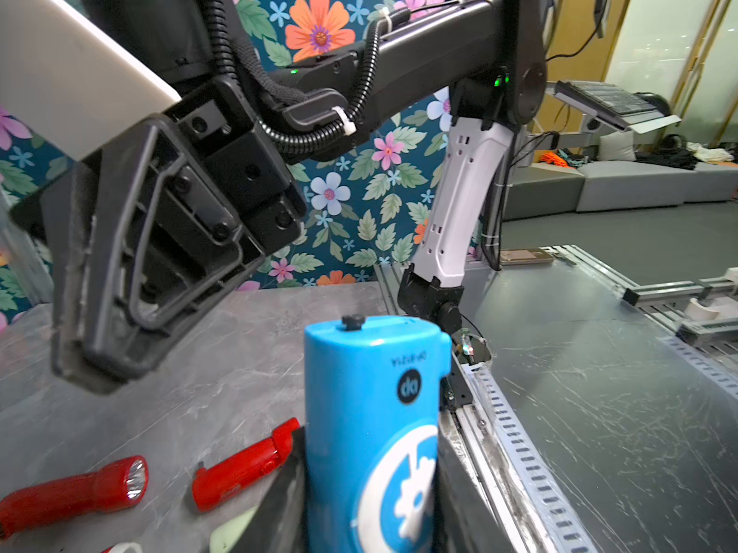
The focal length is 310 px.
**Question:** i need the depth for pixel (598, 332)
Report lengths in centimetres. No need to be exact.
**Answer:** Roughly 59 centimetres.

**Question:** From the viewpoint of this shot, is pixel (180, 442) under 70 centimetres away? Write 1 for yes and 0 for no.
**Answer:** 1

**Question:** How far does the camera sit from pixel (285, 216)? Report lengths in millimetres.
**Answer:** 155 millimetres, roughly.

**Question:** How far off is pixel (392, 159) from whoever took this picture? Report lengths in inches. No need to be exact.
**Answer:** 27 inches, roughly.

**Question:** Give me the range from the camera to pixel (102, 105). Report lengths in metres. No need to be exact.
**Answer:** Pixel (102, 105) sits about 0.12 metres away.

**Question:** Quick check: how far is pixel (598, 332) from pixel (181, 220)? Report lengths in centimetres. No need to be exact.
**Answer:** Somewhere around 71 centimetres.

